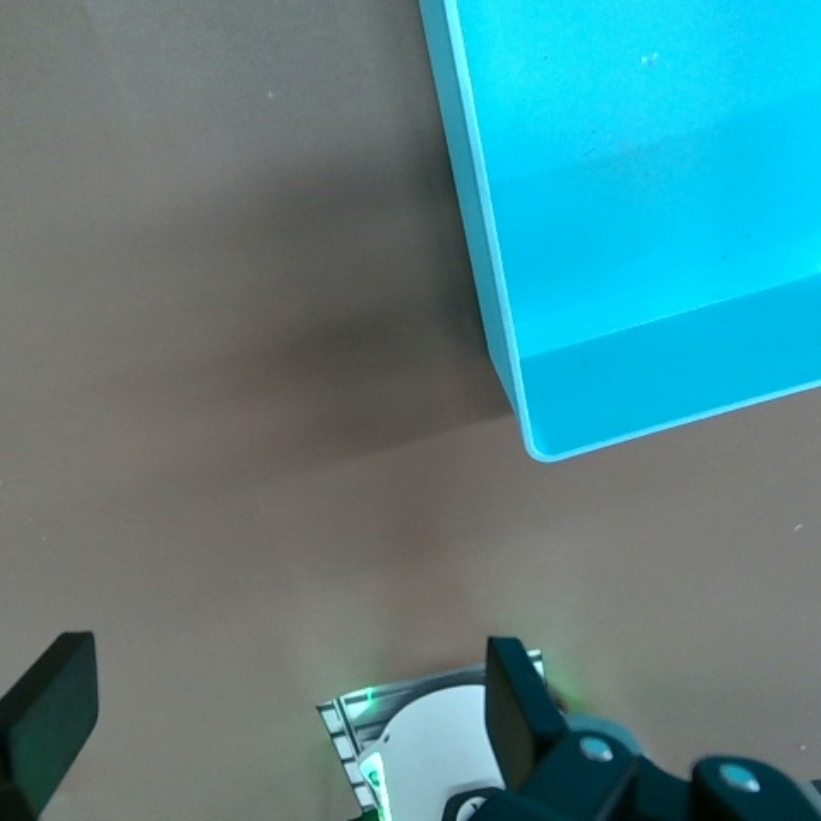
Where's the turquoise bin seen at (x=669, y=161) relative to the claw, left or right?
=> right
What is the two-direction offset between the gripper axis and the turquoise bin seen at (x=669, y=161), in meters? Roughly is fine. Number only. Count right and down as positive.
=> [0.20, -0.18]
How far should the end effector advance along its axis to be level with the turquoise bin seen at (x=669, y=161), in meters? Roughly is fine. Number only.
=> 0.23
